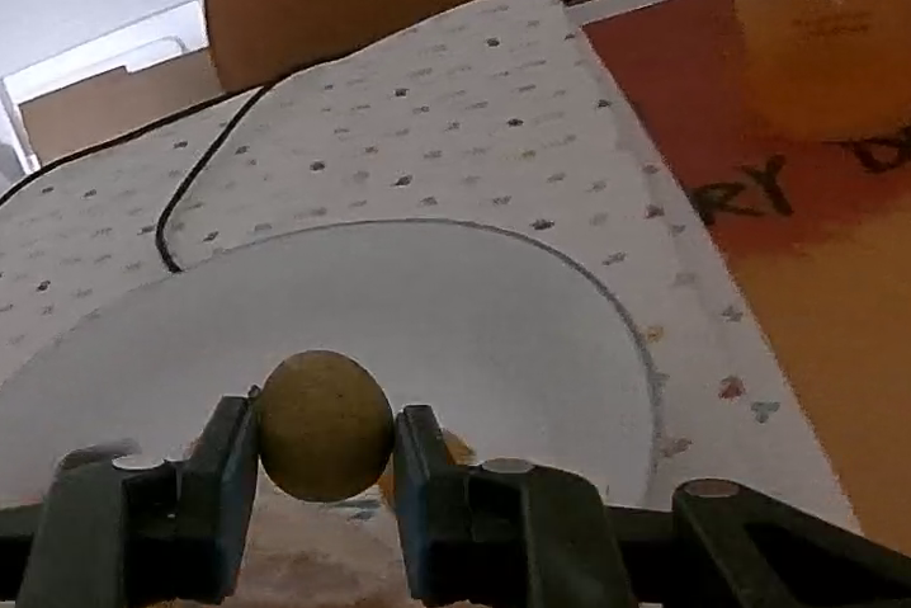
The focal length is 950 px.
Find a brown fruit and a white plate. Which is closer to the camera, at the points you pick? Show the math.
Brown fruit: pixel (329, 425), depth ≈ 12.5 cm
White plate: pixel (484, 329), depth ≈ 25.2 cm
Comparison: 12.5 < 25.2
Closer: brown fruit
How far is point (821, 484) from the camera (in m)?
0.188
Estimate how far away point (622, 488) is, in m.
0.172
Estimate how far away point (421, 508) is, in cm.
9.8
